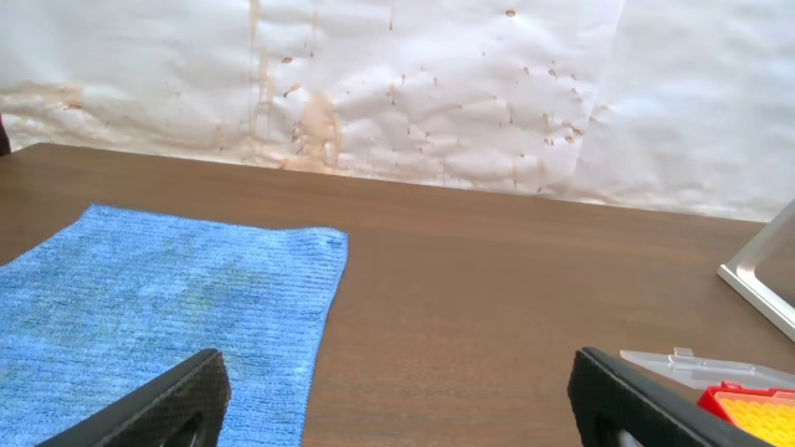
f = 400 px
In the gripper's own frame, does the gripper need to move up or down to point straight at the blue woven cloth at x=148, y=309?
down
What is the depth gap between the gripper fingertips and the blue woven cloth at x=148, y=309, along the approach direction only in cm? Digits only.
17.9
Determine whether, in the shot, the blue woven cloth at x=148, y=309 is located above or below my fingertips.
above
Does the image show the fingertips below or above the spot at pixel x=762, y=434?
above
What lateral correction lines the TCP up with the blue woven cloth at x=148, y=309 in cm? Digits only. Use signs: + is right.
-21.0
